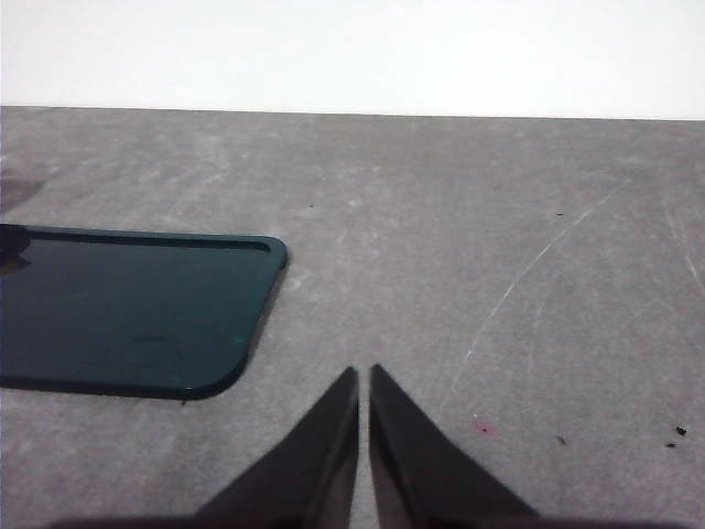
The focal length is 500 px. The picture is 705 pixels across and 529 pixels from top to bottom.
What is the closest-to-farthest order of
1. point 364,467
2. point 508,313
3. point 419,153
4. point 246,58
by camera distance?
point 364,467, point 508,313, point 419,153, point 246,58

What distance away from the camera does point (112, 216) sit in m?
0.45

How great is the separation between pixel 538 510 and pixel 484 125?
0.53 meters

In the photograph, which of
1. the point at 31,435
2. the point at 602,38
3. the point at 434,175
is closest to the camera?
the point at 31,435

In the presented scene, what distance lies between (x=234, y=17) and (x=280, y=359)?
525 mm

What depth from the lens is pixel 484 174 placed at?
1.701 ft

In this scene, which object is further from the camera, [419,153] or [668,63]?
[668,63]

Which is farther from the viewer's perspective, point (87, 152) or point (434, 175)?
point (87, 152)

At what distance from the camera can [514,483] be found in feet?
0.74

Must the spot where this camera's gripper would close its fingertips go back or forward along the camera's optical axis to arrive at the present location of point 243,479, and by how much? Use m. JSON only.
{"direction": "back", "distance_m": 0.048}

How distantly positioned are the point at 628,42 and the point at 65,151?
2.255ft

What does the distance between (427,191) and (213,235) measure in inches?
8.24

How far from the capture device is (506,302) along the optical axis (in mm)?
338

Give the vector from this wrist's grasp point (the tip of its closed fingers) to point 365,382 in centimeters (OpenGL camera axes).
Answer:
(0.1, -3.8, -15.5)

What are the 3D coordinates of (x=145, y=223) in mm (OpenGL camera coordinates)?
(-187, 35, -433)

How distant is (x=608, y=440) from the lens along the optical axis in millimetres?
245

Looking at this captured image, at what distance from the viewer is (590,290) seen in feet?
1.14

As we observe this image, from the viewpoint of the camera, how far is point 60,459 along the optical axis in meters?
0.24

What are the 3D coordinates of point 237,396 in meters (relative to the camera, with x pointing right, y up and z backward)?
(-0.067, -0.072, -0.270)

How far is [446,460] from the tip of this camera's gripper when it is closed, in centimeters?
4.6

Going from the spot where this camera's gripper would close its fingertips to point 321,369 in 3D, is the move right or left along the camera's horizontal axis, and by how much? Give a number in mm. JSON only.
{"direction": "left", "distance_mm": 24}

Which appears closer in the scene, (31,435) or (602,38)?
(31,435)

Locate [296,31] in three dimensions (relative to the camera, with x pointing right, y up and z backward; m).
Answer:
(-0.083, 0.300, -0.645)

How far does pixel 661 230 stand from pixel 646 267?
0.07m

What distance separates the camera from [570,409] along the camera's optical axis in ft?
0.86

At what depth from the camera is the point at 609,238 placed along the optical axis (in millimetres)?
408

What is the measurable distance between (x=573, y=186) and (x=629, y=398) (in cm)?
27.8
